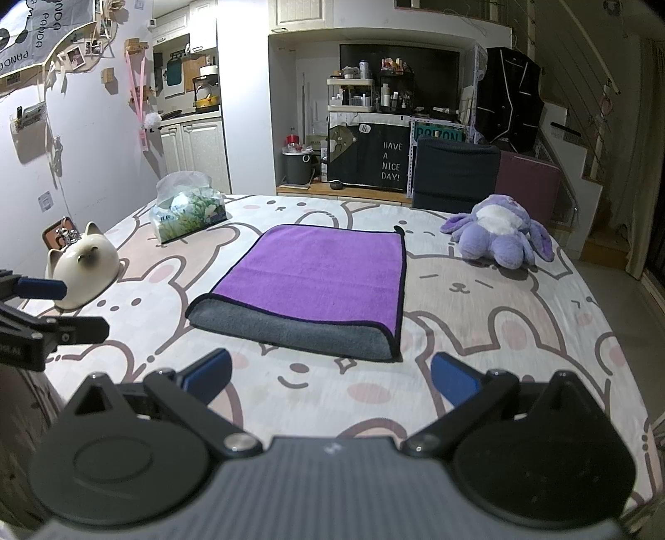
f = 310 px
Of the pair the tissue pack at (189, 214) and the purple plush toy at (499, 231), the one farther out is the tissue pack.
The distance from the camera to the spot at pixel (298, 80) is 7 ft.
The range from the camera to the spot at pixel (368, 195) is 7 ft.
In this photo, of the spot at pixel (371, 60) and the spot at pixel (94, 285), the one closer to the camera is the spot at pixel (94, 285).
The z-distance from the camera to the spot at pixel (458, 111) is 7 ft.
